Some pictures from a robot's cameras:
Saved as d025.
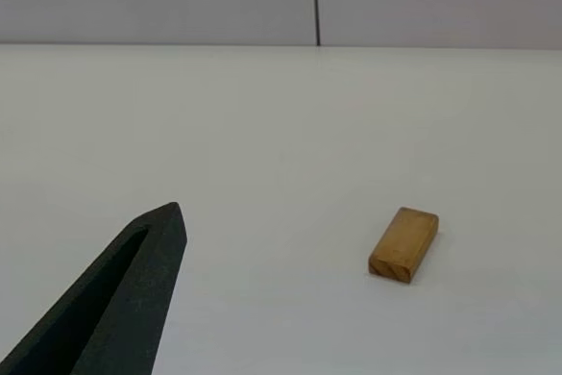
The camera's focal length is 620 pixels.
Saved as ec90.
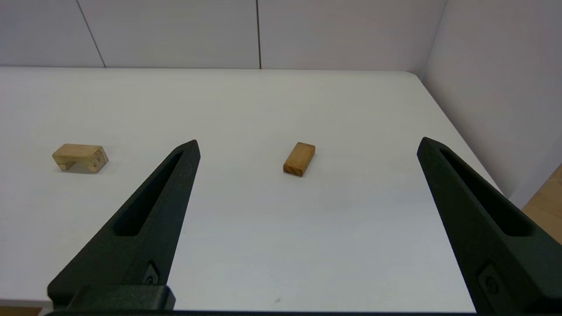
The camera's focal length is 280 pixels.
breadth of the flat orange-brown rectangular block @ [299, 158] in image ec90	3.0 centimetres
